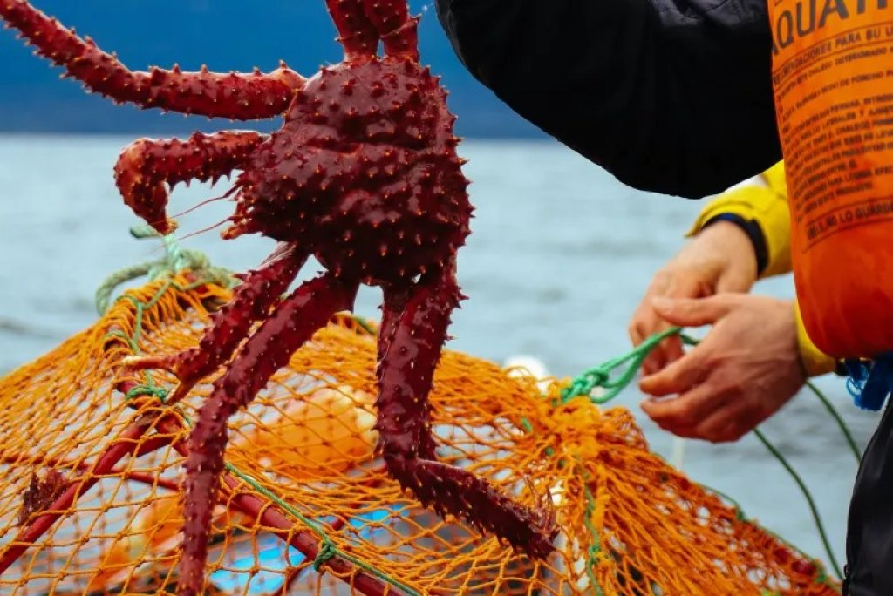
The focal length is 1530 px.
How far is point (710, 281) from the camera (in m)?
1.30
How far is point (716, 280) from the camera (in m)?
1.30
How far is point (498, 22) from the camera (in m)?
0.84
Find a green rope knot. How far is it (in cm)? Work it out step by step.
Pixel: (163, 267)
Opposite edges: (98, 289), (229, 271)
Span in the image = sqrt((229 - 98)**2 + (289 - 271)**2) = 132 px
True span ~ 10.5 cm
Distance from the camera = focal length * true span / span in the image = 1530 * 10.5 / 132 = 121.7 cm
